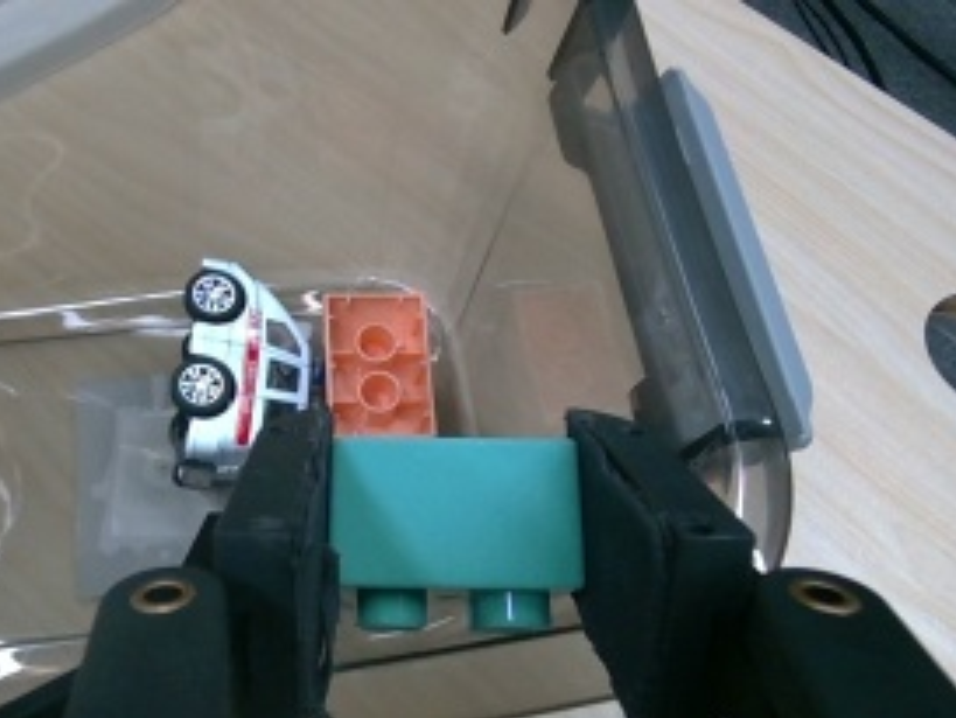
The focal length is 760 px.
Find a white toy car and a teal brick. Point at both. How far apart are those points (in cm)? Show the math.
White toy car: pixel (232, 369), depth ≈ 20.7 cm
Teal brick: pixel (449, 509), depth ≈ 9.2 cm
Offset across the image ≈ 5.5 cm
Depth offset = 20.7 - 9.2 = 11.5 cm
Straight-line distance = √(offset across the image² + depth offset²) = √(5.5² + 11.5²) = 12.7 cm
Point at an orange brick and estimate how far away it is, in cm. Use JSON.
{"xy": [379, 369], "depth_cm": 23.2}
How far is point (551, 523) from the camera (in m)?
0.091
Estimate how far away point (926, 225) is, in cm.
30.0
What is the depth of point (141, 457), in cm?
24.1
